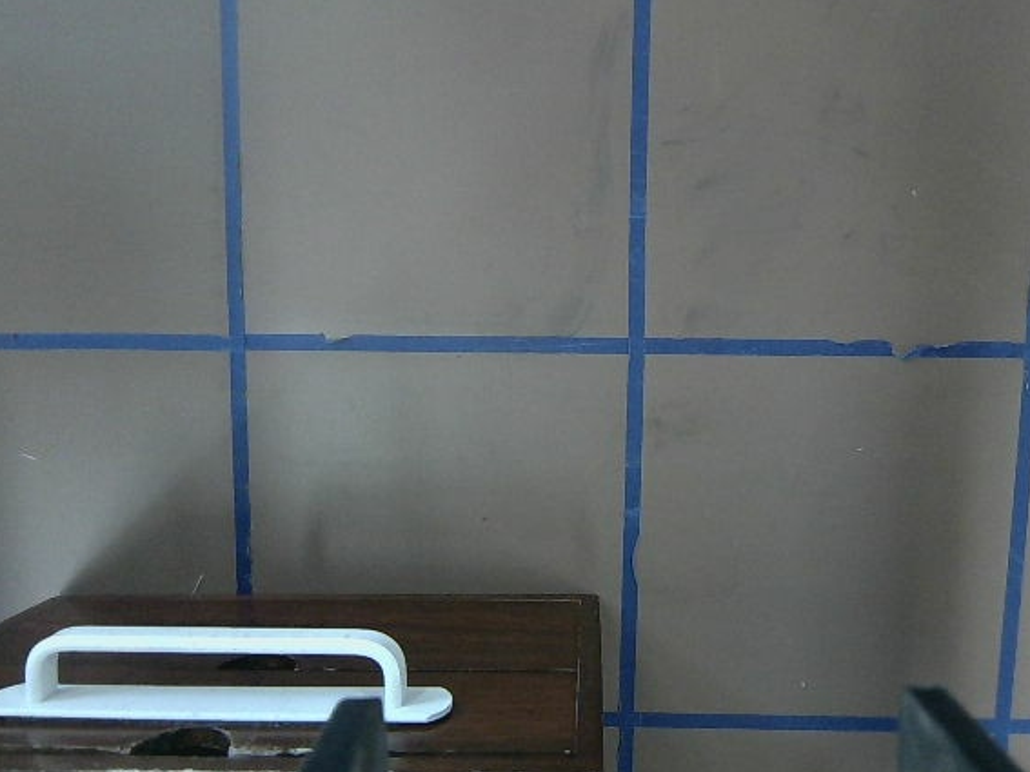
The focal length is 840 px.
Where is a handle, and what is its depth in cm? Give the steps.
Pixel: (39, 696)
Edge pixels: (26, 671), (406, 675)
Span in the image = sqrt((406 - 26)^2 + (675 - 671)^2) = 380 px
True span: about 17.0 cm
Depth = focal length * true span / span in the image = 840 * 17.0 / 380 = 37.6 cm
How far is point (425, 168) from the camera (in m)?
0.504
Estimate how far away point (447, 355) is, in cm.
51.6
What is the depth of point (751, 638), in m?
0.533
